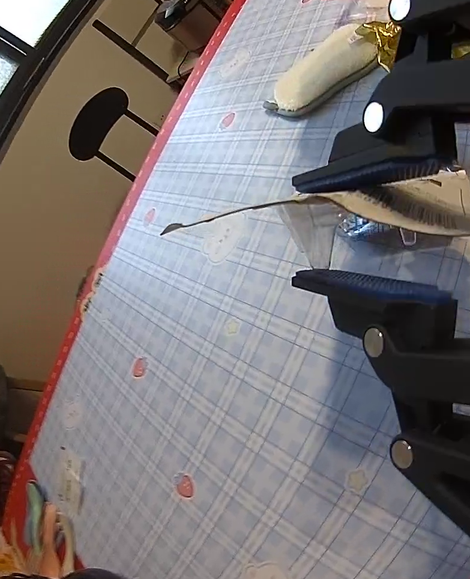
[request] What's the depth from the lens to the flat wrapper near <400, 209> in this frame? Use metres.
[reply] 0.111 m
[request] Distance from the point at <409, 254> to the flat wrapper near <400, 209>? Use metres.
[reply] 0.181 m
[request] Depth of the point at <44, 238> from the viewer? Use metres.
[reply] 1.177 m
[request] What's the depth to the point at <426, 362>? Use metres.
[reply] 0.066 m
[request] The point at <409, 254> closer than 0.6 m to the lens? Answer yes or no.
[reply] yes
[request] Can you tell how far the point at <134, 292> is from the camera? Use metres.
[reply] 0.497 m
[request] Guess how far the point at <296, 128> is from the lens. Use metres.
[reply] 0.394 m
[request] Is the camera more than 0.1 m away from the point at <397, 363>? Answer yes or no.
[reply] no
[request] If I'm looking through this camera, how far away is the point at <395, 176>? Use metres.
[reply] 0.084 m
